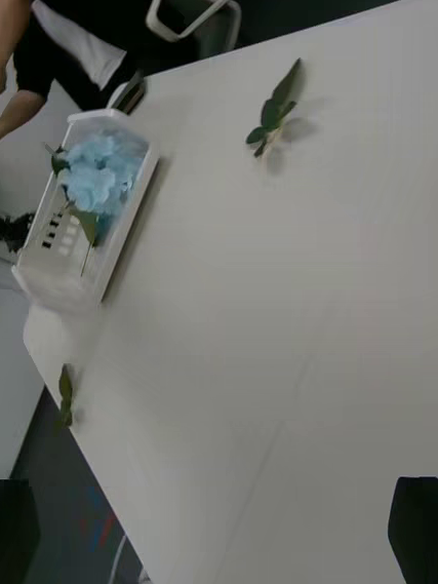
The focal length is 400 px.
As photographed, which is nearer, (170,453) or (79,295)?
(170,453)

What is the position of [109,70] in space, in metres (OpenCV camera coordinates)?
(-0.376, -0.760, 1.355)

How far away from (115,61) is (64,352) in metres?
1.041

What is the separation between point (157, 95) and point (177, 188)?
0.977ft

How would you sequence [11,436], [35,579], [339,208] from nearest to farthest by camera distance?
[339,208], [35,579], [11,436]

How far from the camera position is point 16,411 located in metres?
2.573

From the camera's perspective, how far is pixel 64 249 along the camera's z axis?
3.019 ft

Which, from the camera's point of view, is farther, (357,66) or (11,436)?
(11,436)

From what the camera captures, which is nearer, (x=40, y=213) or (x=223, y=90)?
(x=223, y=90)

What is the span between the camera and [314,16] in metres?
1.732

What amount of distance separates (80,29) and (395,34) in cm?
119.6

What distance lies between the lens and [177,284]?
23.77 inches

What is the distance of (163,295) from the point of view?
62.4 cm

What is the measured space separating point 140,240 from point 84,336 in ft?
0.754

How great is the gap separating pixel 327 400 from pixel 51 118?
241.0cm

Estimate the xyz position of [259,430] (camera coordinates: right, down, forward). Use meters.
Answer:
(0.042, 0.146, 0.427)

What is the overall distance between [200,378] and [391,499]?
10.14 inches

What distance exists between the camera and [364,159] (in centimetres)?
42.0

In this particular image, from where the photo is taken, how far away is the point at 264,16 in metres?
2.005

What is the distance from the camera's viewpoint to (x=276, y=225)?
0.488m

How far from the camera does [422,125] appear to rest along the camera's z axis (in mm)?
383

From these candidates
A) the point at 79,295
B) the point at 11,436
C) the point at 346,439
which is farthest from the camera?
the point at 11,436

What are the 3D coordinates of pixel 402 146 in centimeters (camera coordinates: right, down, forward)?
(17.7, -14.0, 39.2)
